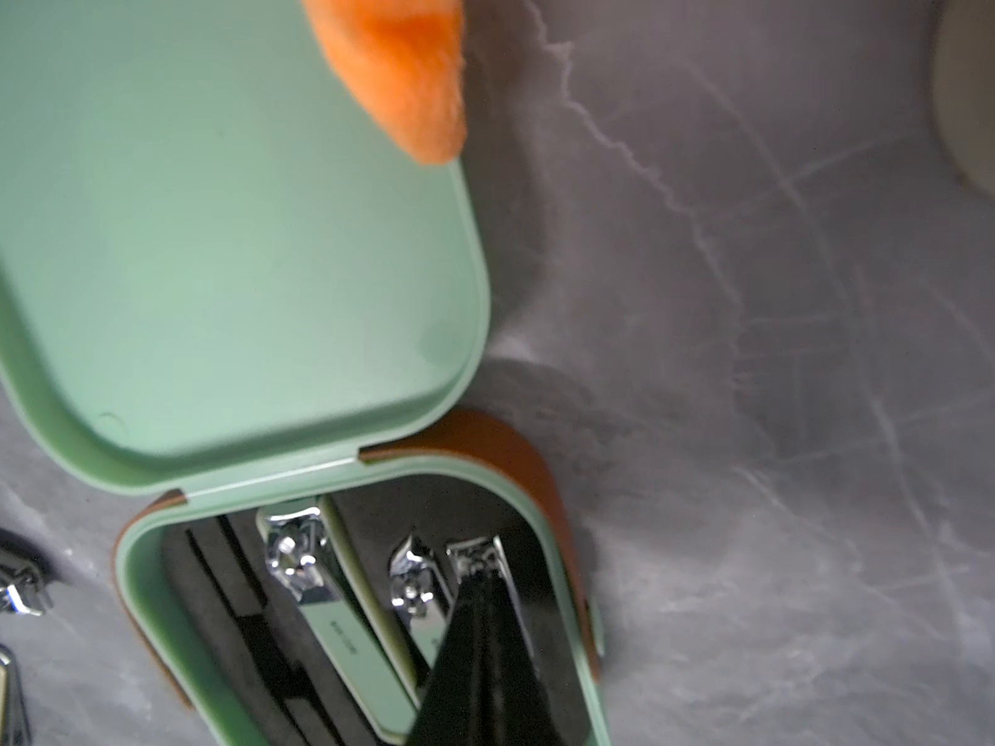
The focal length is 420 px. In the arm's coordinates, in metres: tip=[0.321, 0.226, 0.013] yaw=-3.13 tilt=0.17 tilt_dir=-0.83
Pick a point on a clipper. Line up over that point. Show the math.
Clipper: at (422, 582)
Where the gripper would land: (464, 594)
Offset right in the image ≈ -0.009 m
Offset up in the image ≈ 0.005 m
Image right, in the arm's axes = (cos(yaw), sin(yaw)) = (cos(-3.13), sin(-3.13)) = (-1.000, -0.012)
Image up, in the arm's axes = (-sin(yaw), cos(yaw)) = (0.012, -1.000)
Move = offset right * image right + offset up * image up = -0.009 * (-1.000, -0.012) + 0.005 * (0.012, -1.000) = (0.009, -0.005) m
Goal = tip + move = (0.321, 0.226) + (0.009, -0.005) = (0.330, 0.221) m
Distance to move = sqrt(0.009^2 + (-0.005)^2) = 0.010 m
Lined up before the move (within 0.02 m)? 0.010 < 0.02, so yes
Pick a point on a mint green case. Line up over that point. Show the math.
Mint green case: at (139, 582)
Where the gripper would land: (464, 594)
Offset right in the image ≈ -0.076 m
Offset up in the image ≈ 0.003 m
Image right, in the arm's axes = (cos(yaw), sin(yaw)) = (cos(-3.13), sin(-3.13)) = (-1.000, -0.012)
Image up, in the arm's axes = (-sin(yaw), cos(yaw)) = (0.012, -1.000)
Move = offset right * image right + offset up * image up = -0.076 * (-1.000, -0.012) + 0.003 * (0.012, -1.000) = (0.076, -0.002) m
Goal = tip + move = (0.321, 0.226) + (0.076, -0.002) = (0.397, 0.224) m
Distance to move = sqrt(0.076^2 + (-0.002)^2) = 0.076 m
Lined up before the move (within 0.02 m)? 0.076 >= 0.02, so no
